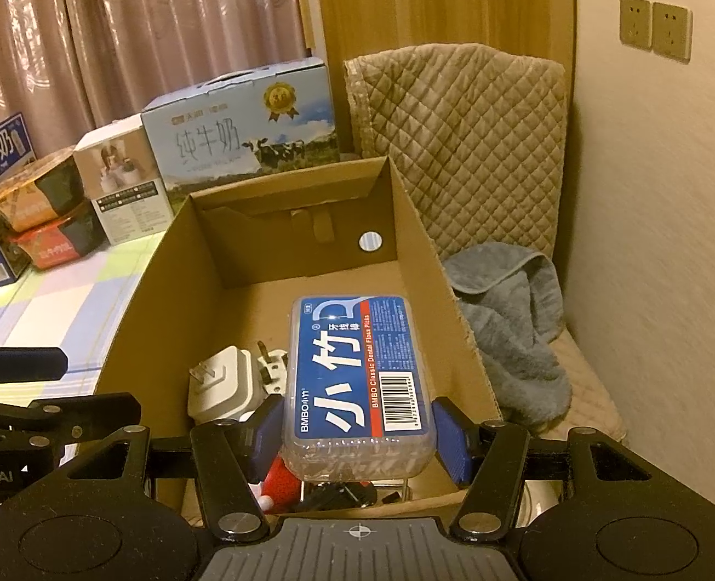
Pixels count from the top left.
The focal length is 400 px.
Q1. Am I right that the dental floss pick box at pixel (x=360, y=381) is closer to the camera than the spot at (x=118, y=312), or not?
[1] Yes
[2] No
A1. 1

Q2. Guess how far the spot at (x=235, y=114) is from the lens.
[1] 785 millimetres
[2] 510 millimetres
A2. 2

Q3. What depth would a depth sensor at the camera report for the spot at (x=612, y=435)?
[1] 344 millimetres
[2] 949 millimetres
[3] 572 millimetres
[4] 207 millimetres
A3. 3

